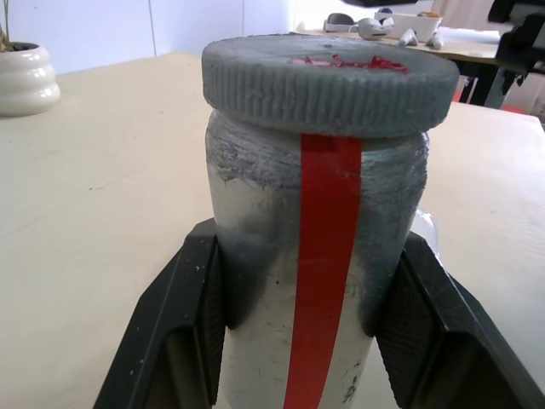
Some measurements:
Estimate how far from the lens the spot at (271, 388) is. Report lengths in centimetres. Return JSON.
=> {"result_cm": 8.2}
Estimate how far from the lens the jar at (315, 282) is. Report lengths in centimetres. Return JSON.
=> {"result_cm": 6.3}
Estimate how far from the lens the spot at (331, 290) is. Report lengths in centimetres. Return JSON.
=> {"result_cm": 6.4}
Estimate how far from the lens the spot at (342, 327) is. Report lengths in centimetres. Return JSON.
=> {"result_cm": 7.1}
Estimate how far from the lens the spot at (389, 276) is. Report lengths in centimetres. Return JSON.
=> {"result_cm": 6.9}
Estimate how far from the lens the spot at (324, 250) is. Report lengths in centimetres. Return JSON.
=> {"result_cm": 6.0}
